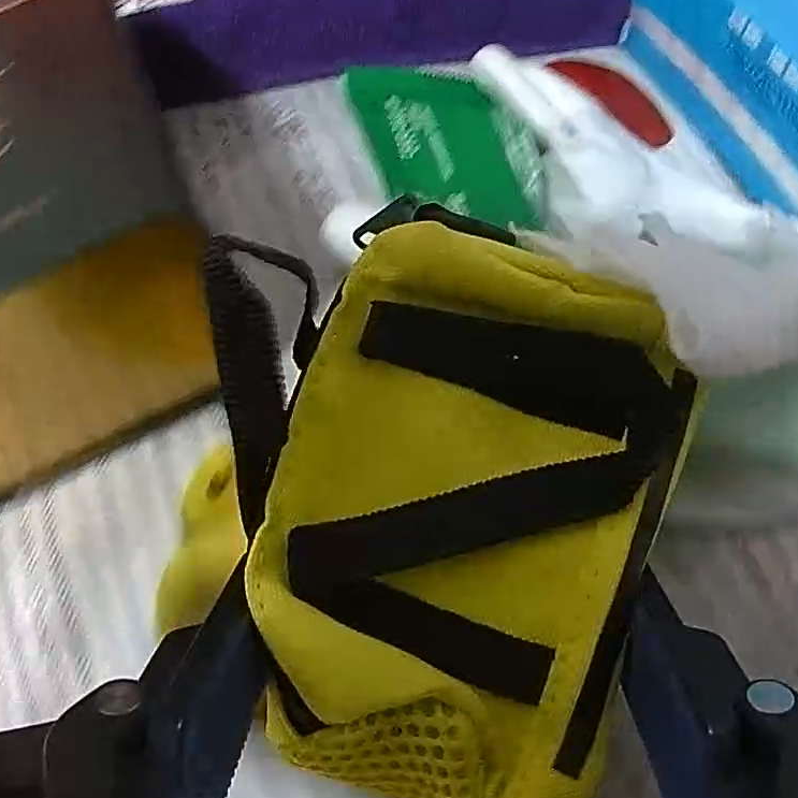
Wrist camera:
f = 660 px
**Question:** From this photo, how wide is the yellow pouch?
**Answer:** Approximately 0.062 meters.

